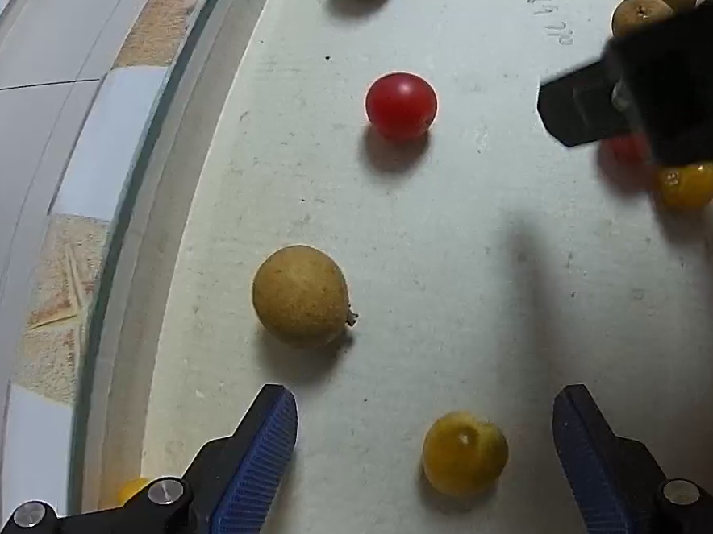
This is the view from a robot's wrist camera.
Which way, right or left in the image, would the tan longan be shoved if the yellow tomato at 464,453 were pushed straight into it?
left
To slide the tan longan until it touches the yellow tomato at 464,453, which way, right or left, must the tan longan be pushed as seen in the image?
right
